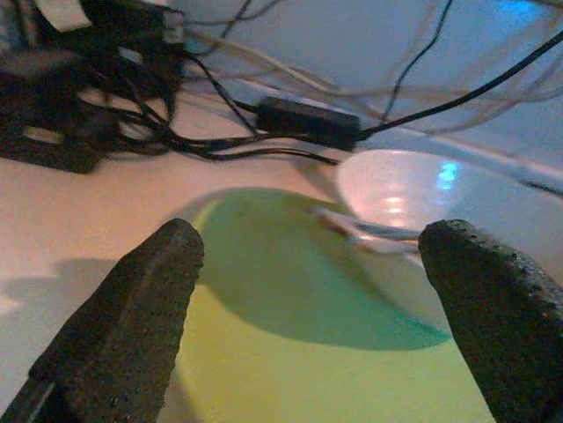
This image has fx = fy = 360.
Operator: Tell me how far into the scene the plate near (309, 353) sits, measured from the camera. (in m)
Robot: About 0.174 metres from the camera.
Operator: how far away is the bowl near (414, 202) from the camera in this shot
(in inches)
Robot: Depth: 9.9 inches.
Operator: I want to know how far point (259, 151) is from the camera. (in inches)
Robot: Around 14.7 inches.
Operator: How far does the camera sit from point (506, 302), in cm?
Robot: 6.7 centimetres, roughly.
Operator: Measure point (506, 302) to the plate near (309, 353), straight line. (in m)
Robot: That's roughly 0.122 metres.
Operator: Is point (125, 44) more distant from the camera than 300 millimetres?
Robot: yep
